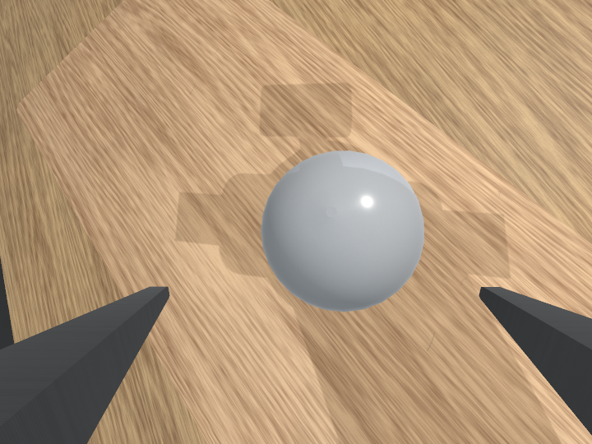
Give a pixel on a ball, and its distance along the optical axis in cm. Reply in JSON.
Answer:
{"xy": [343, 231], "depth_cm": 8.5}

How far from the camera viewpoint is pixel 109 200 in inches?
7.57

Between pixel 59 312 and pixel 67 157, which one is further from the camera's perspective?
pixel 67 157

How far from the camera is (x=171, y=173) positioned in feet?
0.61

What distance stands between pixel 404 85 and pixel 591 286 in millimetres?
135

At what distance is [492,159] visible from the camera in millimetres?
142

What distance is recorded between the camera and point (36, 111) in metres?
0.23

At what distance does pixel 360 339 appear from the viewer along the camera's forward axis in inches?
5.44

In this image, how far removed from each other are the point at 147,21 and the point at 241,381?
0.27 metres

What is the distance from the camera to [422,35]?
16.5cm

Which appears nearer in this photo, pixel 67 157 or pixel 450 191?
pixel 450 191

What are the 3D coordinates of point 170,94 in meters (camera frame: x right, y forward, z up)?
(-0.091, 0.199, 0.092)

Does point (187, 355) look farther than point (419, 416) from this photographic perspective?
Yes

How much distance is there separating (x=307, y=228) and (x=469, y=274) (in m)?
0.10

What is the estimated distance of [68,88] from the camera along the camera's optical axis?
226 millimetres

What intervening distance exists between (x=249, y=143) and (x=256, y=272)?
8.2cm

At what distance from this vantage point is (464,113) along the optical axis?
15.0 centimetres

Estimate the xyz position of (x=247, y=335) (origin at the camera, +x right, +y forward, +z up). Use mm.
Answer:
(-27, 151, -63)
